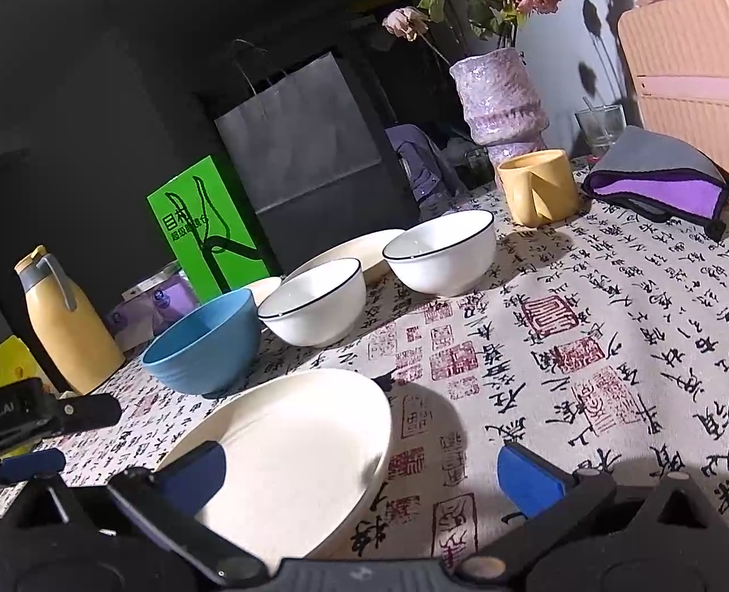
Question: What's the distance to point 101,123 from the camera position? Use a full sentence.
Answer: Seen from the camera, point 101,123 lies at a depth of 262.7 cm.

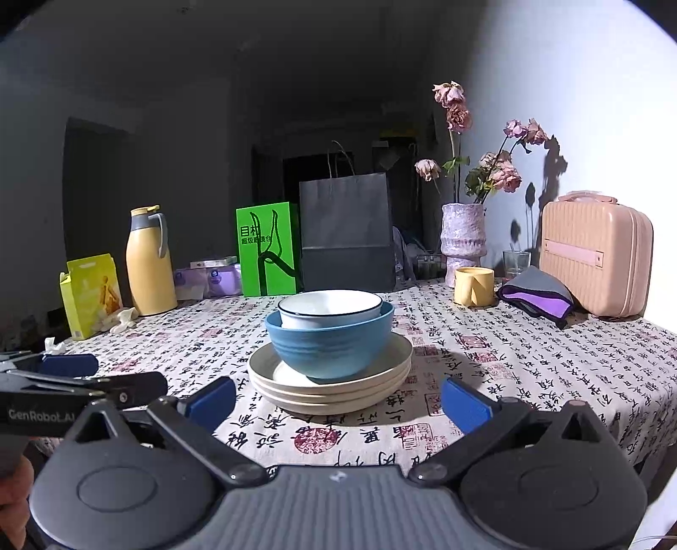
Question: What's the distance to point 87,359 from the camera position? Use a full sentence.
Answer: Seen from the camera, point 87,359 lies at a depth of 20.0 cm.

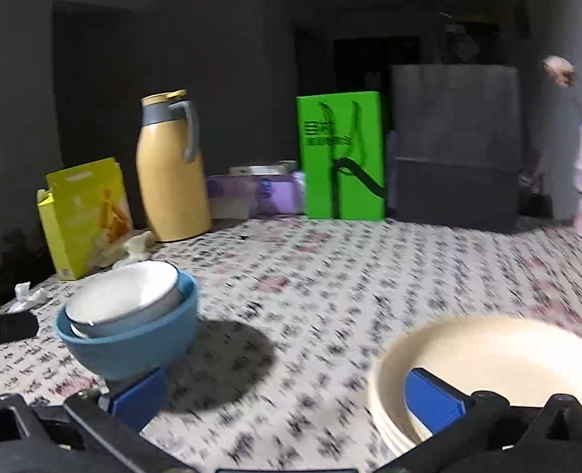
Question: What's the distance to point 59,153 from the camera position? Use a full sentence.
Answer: Seen from the camera, point 59,153 lies at a depth of 252.6 cm.

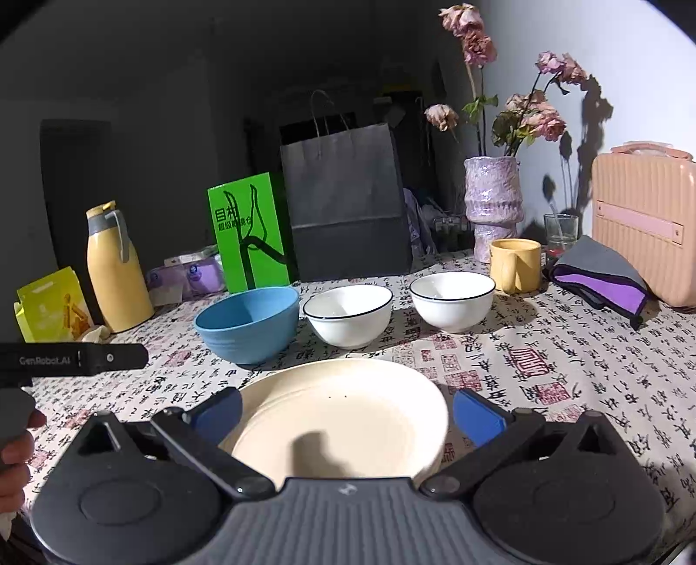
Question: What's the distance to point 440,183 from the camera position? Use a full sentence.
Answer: Seen from the camera, point 440,183 lies at a depth of 289.4 cm.

